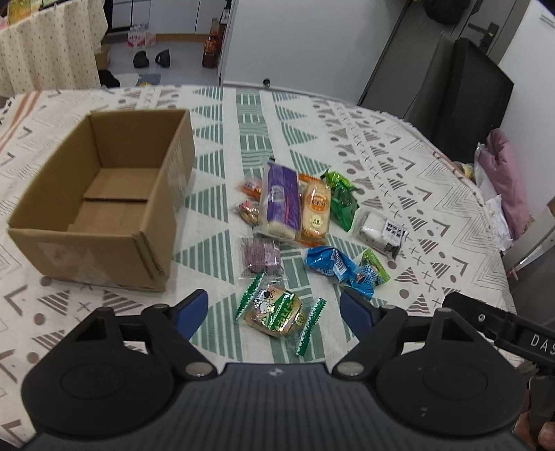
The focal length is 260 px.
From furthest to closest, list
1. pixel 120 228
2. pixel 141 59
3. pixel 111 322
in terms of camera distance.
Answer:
pixel 141 59 > pixel 120 228 > pixel 111 322

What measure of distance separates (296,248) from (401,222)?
20.7 cm

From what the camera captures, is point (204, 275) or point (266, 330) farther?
point (204, 275)

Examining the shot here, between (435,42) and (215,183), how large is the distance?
131.3cm

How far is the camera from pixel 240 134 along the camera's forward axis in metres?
0.429

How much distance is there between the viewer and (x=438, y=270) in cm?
34.4

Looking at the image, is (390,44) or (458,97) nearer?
(458,97)

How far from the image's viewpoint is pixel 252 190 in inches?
13.59

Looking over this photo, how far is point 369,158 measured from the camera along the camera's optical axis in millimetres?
479

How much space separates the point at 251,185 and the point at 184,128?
12.4 centimetres

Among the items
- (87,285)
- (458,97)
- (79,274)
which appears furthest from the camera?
(458,97)

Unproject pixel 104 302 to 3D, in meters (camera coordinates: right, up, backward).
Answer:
(-0.172, -0.072, -0.213)

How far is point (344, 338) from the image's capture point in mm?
252

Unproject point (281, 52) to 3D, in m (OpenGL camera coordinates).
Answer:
(0.040, 1.014, -1.206)

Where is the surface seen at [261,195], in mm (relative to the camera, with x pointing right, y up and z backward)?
(-17, 44, -313)

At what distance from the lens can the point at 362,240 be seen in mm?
349

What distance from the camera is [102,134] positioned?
10.90 inches

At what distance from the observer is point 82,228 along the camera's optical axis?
0.253 meters

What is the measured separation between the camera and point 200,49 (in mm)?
1744

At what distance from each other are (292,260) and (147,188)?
0.208 meters

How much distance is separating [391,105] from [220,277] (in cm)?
143.4

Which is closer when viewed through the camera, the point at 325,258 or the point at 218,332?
the point at 218,332

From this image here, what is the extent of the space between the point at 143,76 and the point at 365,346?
1882mm
